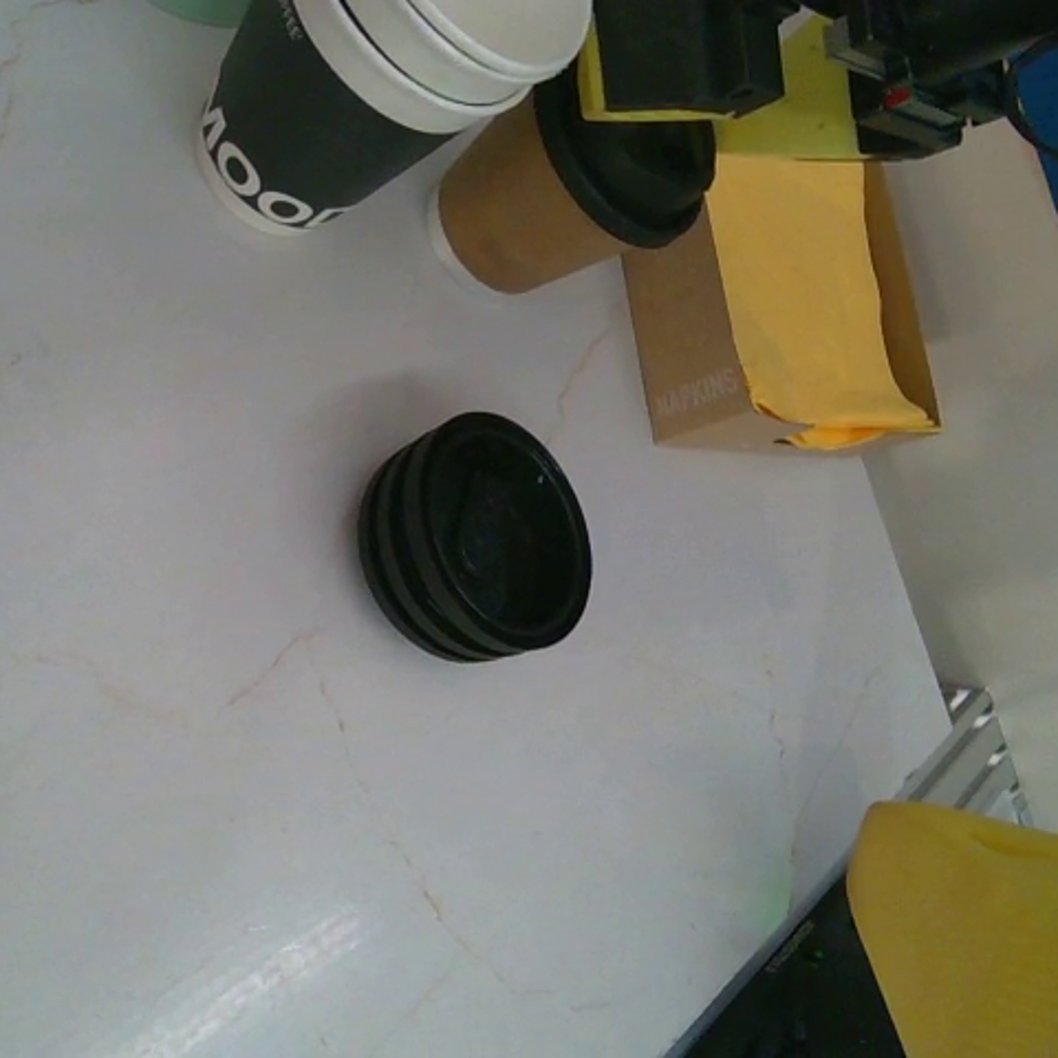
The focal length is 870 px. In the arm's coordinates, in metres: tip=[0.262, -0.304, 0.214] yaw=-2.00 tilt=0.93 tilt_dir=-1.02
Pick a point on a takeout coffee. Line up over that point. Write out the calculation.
Takeout coffee: pixel (510, 217)
Where the gripper would land: (7, 807)
Error right in the picture ≈ 0.150 m
Error up in the picture ≈ 0.220 m
Picture right, in the arm's axes = (cos(yaw), sin(yaw)) = (cos(-2.00), sin(-2.00)) = (-0.416, -0.909)
Picture up, in the arm's axes = (-sin(yaw), cos(yaw)) = (0.909, -0.416)
Move = error right · picture right + error up · picture up = 0.150 · (-0.416, -0.909) + 0.220 · (0.909, -0.416) = (0.138, -0.228) m
Goal = tip + move = (0.262, -0.304) + (0.138, -0.228) = (0.400, -0.532) m
Length of the move = √(0.138² + (-0.228)²) = 0.267 m
Lined up before moving (within 0.02 m)? 0.267 ≥ 0.02, so no
